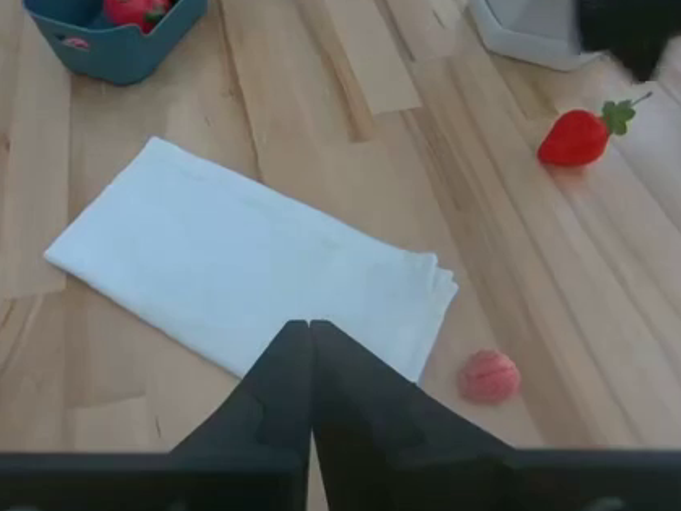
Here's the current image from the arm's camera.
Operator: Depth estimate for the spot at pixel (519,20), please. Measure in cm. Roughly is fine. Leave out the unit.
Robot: 43
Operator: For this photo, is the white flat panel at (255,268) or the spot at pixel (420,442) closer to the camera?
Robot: spot at pixel (420,442)
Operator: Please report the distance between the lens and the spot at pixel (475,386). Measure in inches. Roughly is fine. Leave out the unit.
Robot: 12
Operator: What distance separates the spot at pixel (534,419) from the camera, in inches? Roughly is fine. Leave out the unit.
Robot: 12
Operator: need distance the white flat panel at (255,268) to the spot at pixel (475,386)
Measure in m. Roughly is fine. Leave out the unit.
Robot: 0.14
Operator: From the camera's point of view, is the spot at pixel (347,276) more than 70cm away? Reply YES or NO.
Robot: NO.
